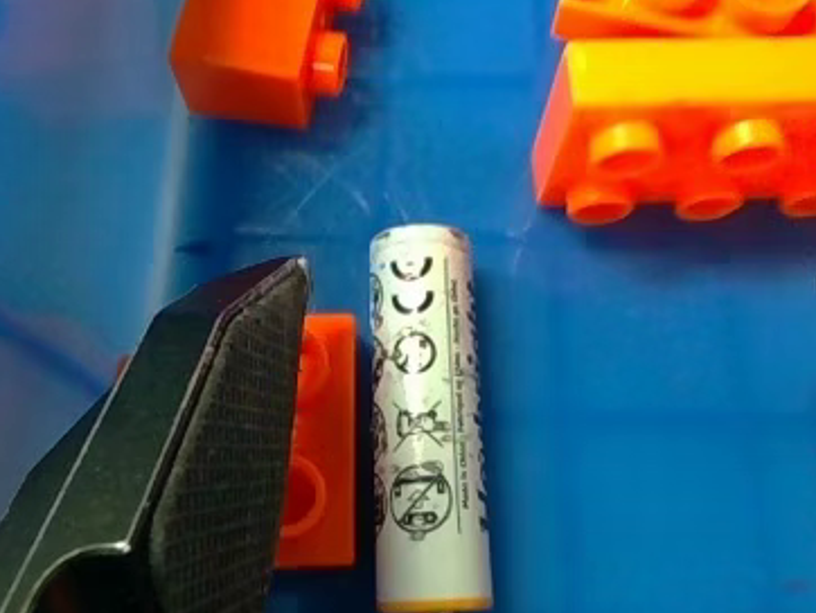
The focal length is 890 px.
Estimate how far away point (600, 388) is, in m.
0.122
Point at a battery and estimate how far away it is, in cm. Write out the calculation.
Pixel: (427, 422)
Endpoints: (372, 422), (478, 419)
Size in pixels = sqrt((478 - 372)^2 + (422 - 419)^2) = 106 px
Actual size: about 1.3 cm
Distance = focal length * actual size / size in pixels = 890 * 1.3 / 106 = 10.9 cm
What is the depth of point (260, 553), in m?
0.076
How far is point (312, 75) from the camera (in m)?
0.130
